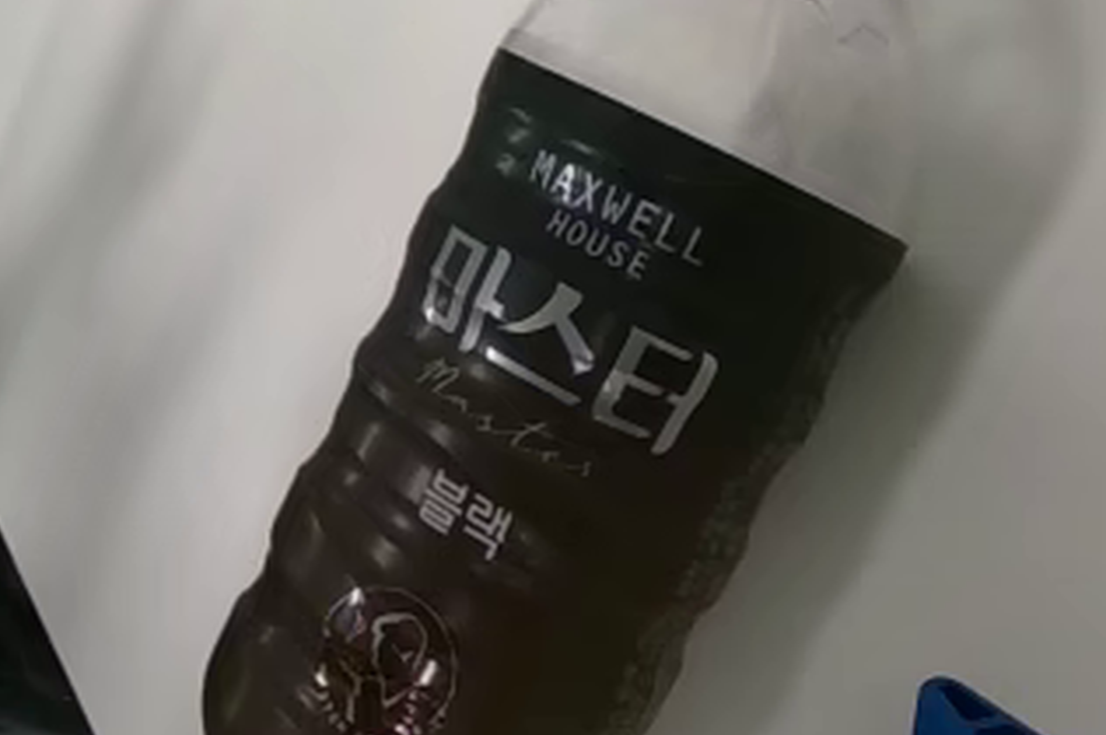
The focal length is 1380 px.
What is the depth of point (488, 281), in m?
0.194
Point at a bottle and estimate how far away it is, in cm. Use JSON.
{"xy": [656, 239], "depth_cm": 18.4}
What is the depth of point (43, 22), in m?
0.680
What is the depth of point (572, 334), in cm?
18.7
